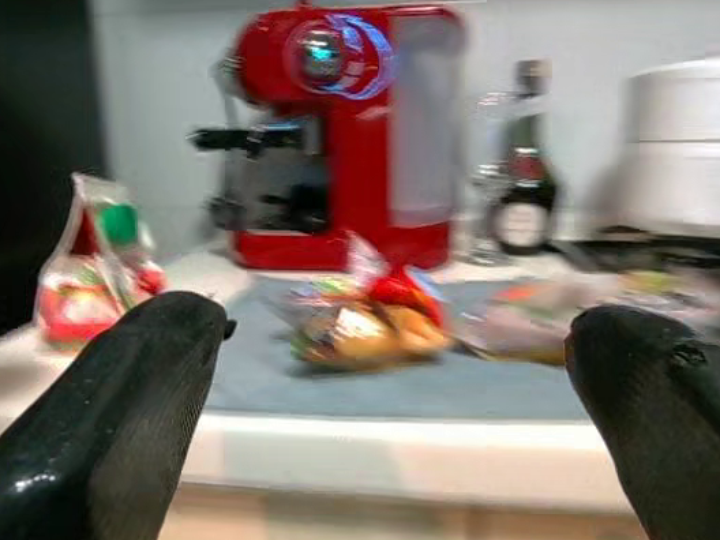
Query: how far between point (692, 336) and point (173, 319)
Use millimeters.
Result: Around 75 millimeters
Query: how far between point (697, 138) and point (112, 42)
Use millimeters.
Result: Around 797 millimeters
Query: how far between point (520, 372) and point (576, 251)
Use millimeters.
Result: Around 366 millimeters
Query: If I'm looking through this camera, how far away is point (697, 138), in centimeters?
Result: Around 52.8 centimeters
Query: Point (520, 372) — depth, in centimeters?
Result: Around 31.9 centimeters
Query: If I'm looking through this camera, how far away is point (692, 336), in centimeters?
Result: Around 7.7 centimeters
